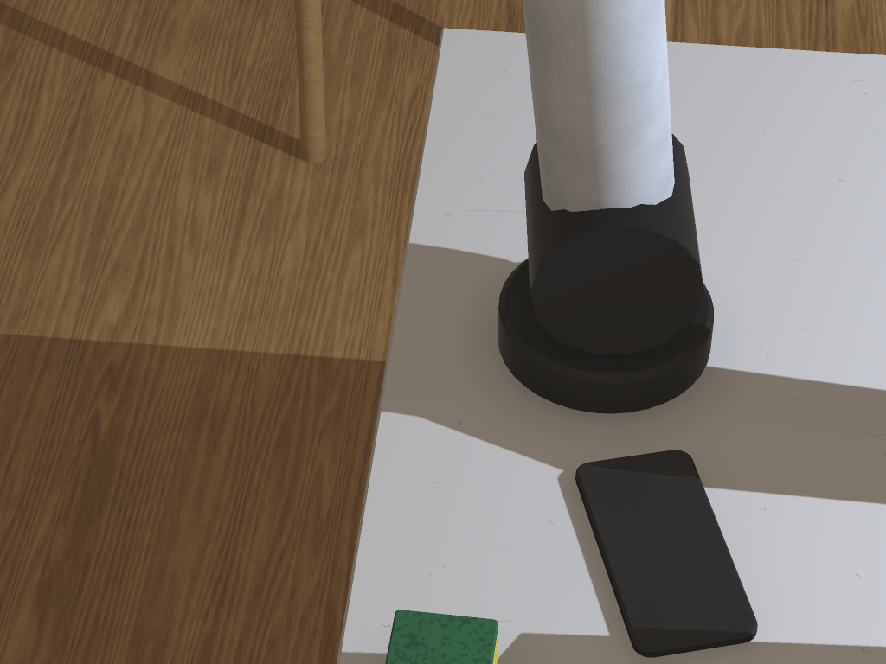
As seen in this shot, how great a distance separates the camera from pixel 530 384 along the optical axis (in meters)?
1.489

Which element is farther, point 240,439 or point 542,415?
point 240,439

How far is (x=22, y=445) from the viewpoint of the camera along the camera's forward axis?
234.2 cm

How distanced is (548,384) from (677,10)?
1499 mm

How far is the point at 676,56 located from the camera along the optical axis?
1762 mm

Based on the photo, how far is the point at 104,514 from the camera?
227.4cm

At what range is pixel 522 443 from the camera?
146.4 cm

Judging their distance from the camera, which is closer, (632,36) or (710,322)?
(632,36)

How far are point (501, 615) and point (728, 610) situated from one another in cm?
13.0

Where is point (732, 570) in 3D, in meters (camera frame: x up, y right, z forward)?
(-0.139, 0.169, 1.378)

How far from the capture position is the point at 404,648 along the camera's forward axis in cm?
129.3

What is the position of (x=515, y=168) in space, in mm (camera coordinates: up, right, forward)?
(115, 51, 1663)

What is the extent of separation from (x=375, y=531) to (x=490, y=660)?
0.152 metres

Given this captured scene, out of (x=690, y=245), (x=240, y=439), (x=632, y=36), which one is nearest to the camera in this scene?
(x=632, y=36)

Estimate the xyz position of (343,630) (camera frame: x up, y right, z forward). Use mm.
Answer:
(-171, -57, 1354)

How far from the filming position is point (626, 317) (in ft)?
4.722

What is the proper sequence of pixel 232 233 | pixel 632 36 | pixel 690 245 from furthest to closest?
pixel 232 233 > pixel 690 245 > pixel 632 36

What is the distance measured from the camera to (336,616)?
2.183m

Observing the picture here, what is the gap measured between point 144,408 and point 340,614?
13.34 inches

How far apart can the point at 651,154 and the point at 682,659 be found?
294 millimetres

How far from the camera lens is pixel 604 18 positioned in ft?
4.298

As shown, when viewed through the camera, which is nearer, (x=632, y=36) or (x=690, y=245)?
(x=632, y=36)

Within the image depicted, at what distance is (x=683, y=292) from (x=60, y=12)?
162.5cm
